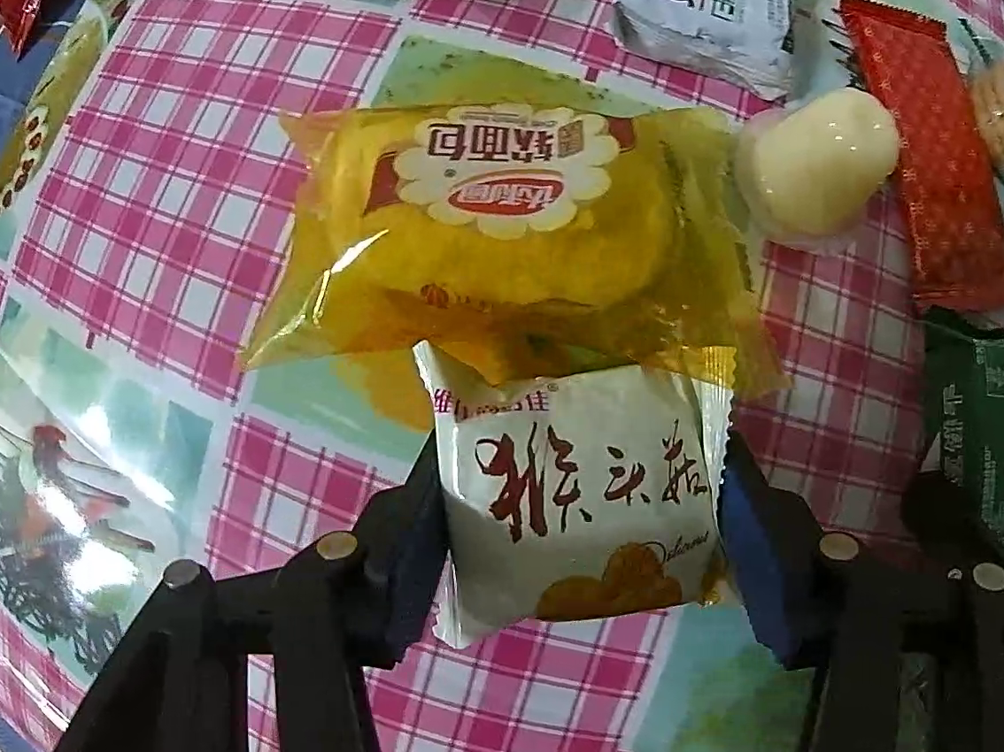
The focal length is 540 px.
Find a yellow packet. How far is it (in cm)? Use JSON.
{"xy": [522, 233], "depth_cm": 9.2}
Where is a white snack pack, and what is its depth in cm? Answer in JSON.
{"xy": [582, 484], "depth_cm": 9.8}
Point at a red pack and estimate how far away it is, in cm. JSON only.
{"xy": [965, 268], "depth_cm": 14.6}
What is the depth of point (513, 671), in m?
0.112
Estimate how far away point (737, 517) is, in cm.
9.3
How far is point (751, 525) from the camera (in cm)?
8.7
